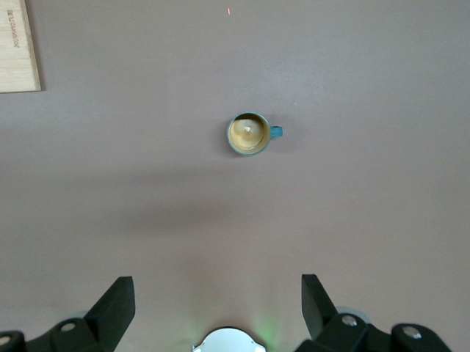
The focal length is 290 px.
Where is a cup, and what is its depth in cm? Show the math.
Position in the image: (250, 132)
Edges: (231, 147), (266, 119)
Span in the image = √((266 − 231)² + (147 − 119)²) = 45 px
Actual span ≈ 9.4 cm
Distance from the camera = focal length × actual span / span in the image = 290 × 9.4 / 45 = 60.6 cm
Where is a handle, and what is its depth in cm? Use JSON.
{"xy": [276, 130], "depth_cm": 60.3}
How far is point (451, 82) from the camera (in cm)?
58.9
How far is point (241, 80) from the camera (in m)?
0.601
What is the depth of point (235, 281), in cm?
69.7
